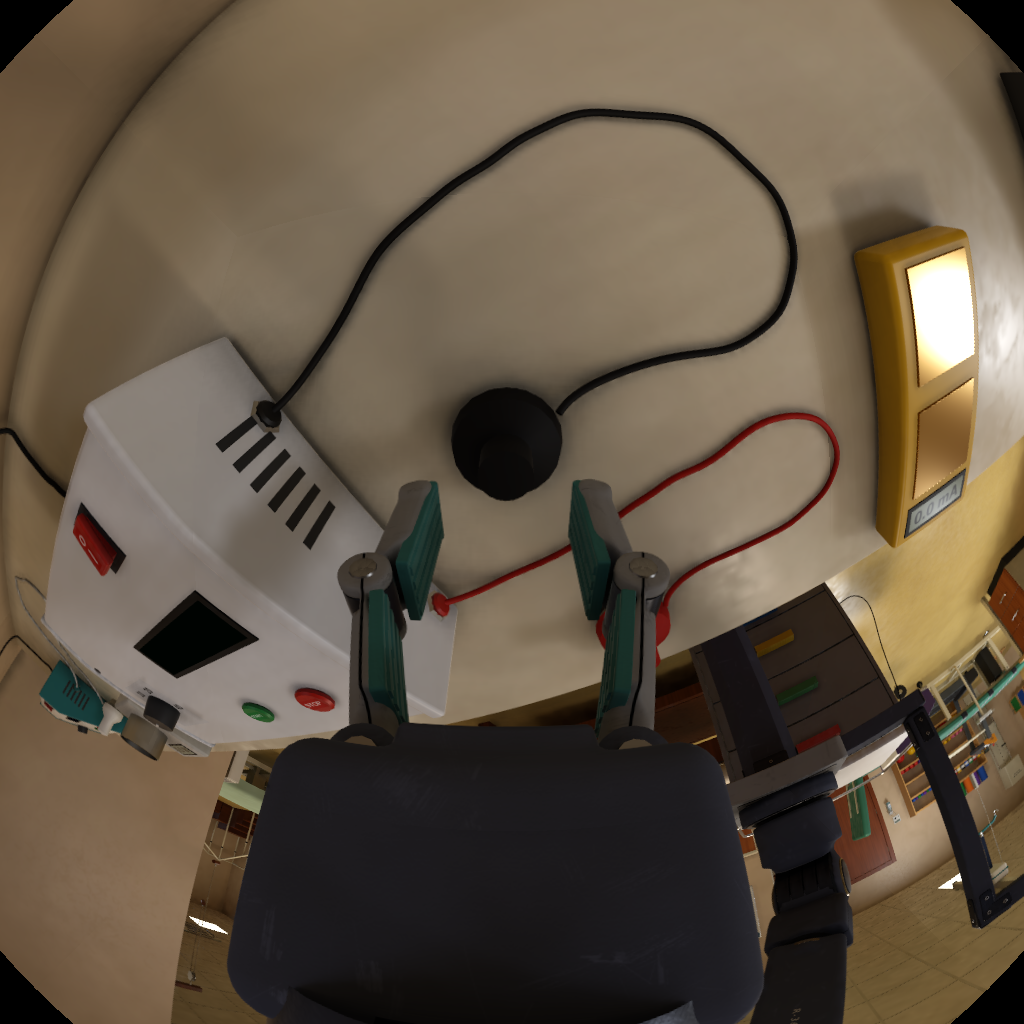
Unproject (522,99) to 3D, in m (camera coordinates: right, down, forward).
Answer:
(0.005, -0.177, 0.110)

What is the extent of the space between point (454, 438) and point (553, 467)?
5.0cm

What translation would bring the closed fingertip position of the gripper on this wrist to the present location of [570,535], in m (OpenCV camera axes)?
(0.024, 0.002, 0.009)

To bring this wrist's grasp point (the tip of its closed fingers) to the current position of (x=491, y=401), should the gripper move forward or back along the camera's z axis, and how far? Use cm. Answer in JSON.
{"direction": "forward", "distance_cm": 4.1}

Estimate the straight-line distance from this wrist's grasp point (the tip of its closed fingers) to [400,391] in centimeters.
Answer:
10.0

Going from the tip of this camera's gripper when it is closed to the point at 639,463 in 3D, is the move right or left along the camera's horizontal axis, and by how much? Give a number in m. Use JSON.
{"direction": "right", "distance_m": 0.072}

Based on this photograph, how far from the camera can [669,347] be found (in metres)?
0.176

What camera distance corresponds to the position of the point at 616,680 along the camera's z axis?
0.074m

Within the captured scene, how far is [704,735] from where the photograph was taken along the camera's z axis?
192.1 cm

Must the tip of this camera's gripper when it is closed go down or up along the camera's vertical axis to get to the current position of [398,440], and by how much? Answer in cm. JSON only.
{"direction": "up", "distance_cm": 4.4}

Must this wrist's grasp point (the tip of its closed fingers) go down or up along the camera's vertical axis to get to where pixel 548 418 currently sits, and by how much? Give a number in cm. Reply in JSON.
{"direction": "up", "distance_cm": 4.9}

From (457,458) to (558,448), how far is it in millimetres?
49

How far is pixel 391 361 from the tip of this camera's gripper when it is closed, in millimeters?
107

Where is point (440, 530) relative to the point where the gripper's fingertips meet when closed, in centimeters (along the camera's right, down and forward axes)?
(-2.4, 0.1, 1.1)

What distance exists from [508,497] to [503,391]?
0.050 m

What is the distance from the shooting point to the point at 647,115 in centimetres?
10.9

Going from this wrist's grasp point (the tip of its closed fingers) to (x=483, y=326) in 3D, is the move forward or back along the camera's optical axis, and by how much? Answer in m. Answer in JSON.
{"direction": "forward", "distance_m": 0.037}

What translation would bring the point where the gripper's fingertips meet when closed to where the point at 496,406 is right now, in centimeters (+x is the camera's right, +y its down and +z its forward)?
(-0.5, -5.3, 4.1)

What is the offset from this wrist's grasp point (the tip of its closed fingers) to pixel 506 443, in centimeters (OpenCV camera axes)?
(0.0, -3.5, 3.4)

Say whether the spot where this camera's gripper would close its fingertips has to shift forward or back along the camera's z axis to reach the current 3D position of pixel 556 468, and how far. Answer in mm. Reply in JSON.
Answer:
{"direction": "forward", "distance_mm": 79}
